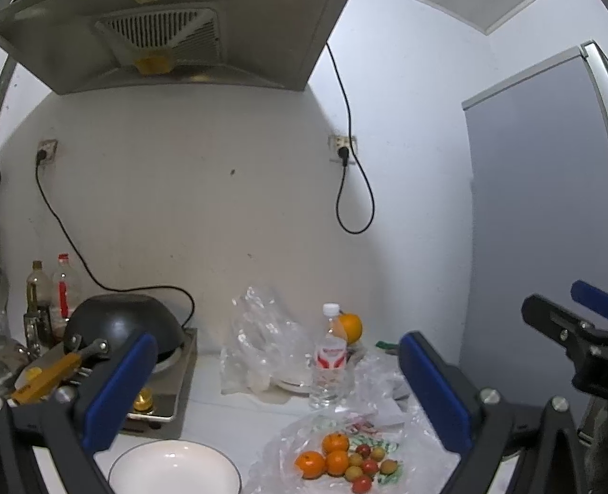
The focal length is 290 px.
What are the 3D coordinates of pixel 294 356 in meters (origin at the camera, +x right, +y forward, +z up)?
(-0.016, 0.543, -0.214)

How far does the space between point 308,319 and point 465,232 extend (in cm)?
67.6

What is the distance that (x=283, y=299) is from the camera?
33.20 inches

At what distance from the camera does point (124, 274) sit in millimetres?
736

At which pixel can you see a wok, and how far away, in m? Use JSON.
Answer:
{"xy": [126, 321], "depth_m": 0.505}

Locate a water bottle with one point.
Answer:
(330, 363)

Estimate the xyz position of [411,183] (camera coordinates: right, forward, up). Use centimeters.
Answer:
(37.2, 93.4, 21.6)

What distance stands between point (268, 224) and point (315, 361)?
1.434 feet

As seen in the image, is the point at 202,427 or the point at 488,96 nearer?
the point at 202,427

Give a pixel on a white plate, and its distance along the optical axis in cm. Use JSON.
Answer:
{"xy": [176, 484], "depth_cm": 26.5}

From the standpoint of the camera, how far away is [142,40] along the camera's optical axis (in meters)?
0.523

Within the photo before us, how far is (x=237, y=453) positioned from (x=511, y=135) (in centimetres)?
92.7

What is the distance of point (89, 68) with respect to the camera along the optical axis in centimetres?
59.9

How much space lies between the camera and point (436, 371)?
0.088m

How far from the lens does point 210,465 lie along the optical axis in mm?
313

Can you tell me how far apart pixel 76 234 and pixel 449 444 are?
3.211ft

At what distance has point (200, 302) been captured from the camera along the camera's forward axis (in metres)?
0.790

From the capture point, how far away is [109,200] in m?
0.721

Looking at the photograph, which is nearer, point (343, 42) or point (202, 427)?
point (202, 427)
